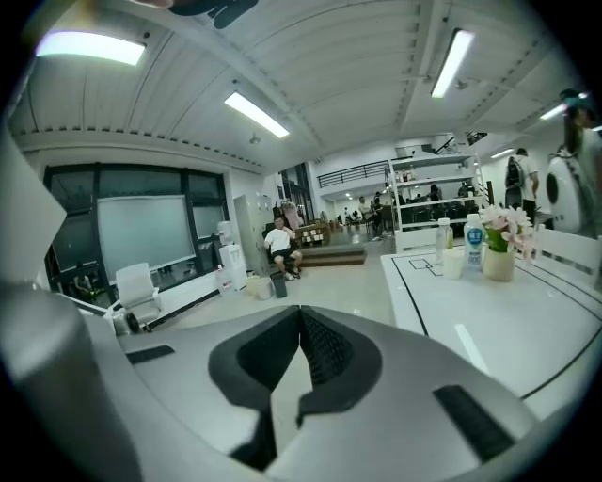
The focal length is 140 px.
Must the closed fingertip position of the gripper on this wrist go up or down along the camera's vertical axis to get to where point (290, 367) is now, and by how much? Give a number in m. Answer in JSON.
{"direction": "down", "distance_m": 0.898}

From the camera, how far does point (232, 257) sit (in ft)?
7.943

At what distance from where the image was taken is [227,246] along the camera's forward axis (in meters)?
2.395

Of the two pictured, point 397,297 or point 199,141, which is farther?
point 199,141

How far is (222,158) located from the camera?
105.76 inches

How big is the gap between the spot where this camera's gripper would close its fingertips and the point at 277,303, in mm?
1939

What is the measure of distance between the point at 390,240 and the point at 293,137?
3.200 m

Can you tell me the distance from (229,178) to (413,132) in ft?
14.461

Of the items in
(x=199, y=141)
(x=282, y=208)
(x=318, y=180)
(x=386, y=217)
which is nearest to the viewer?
(x=199, y=141)

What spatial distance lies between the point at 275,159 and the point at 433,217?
4036 millimetres

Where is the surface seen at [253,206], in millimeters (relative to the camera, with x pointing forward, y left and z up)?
(3016, 1077, 693)

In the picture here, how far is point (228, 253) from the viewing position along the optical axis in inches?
92.98

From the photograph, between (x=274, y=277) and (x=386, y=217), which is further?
(x=386, y=217)

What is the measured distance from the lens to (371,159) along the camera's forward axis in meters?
5.113

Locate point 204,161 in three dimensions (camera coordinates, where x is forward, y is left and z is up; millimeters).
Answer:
(2352, 1988, 1560)

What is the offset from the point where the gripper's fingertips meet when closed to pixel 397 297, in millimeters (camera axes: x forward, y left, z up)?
(211, -259, -104)

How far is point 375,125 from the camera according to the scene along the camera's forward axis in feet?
8.061

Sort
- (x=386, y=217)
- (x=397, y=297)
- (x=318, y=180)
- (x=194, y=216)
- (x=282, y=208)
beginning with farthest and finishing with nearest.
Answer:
(x=318, y=180) → (x=282, y=208) → (x=386, y=217) → (x=194, y=216) → (x=397, y=297)

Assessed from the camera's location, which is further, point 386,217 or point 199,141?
point 386,217

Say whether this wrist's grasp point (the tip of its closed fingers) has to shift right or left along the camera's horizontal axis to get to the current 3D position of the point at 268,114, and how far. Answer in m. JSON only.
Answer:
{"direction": "left", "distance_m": 0.434}

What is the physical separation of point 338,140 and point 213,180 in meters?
3.155

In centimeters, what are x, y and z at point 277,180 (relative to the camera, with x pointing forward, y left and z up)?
(485.2, 86.5, 207.2)

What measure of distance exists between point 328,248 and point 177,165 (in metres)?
3.792

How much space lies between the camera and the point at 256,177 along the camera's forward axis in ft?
12.544

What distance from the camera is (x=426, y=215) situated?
2211mm

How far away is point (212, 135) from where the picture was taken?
6.413ft

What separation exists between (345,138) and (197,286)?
4348 millimetres
